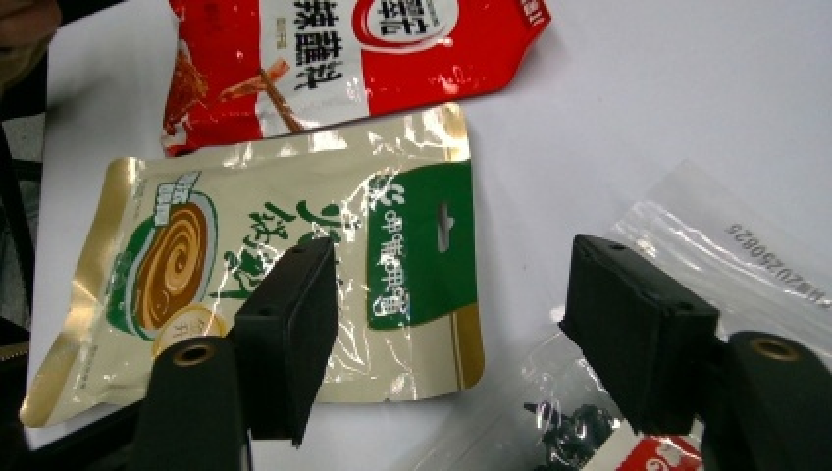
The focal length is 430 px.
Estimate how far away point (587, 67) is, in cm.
21.3
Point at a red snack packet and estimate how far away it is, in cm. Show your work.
Location: (295, 65)
Opposite edges: (173, 78), (511, 78)
Span in the image = 511 - 173 = 338 px
Physical span ≈ 18.2 cm
Depth = focal length * physical span / span in the image = 430 * 18.2 / 338 = 23.2 cm
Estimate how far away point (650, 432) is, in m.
0.072
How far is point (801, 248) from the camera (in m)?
0.155
